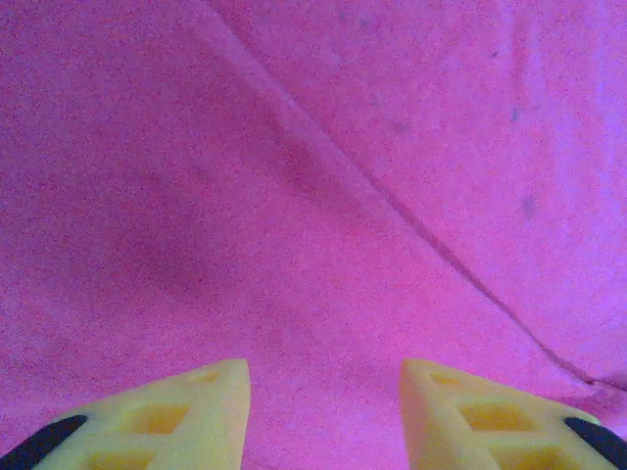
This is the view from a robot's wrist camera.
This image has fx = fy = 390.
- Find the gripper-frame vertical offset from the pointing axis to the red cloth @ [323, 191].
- Shift 3.0 centimetres up.
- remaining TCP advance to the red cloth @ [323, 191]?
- Still 5.2 centimetres.
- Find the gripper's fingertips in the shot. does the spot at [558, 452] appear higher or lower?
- The spot at [558, 452] is lower in the shot.
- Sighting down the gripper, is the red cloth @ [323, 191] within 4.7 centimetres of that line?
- Yes
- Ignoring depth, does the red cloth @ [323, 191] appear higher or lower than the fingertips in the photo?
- In the photo, the red cloth @ [323, 191] appears higher than the fingertips.
